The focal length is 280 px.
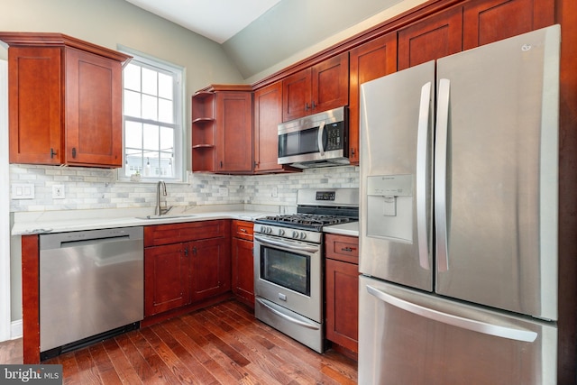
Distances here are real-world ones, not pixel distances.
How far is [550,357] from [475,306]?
26cm

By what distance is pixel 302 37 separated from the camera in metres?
3.12

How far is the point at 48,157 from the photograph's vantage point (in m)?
2.23

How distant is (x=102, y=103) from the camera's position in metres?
2.46

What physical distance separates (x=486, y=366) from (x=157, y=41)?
3.95m

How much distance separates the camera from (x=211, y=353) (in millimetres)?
2088

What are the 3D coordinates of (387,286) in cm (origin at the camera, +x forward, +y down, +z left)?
(149, 50, -53)

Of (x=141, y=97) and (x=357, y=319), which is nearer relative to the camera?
(x=357, y=319)

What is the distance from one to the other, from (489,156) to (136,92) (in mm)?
3412

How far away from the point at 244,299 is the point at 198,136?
6.69 ft

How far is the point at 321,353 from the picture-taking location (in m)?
2.08

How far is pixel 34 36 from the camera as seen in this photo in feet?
7.09

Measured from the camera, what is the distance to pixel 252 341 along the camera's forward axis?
7.43 ft

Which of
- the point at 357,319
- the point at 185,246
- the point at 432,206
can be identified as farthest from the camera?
the point at 185,246

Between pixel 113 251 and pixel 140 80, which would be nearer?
pixel 113 251

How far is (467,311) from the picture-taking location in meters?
1.20

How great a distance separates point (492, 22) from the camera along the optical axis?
1.65 meters

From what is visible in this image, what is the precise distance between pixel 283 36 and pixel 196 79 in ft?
3.99

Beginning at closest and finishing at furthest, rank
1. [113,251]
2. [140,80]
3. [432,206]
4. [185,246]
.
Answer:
[432,206]
[113,251]
[185,246]
[140,80]

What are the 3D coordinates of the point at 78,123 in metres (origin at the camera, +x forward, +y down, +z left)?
(2.33, -0.57, 1.75)

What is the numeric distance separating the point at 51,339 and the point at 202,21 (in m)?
3.38

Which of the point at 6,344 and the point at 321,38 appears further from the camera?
the point at 321,38

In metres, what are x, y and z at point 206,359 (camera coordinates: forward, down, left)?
(2.02, 1.21, 0.60)
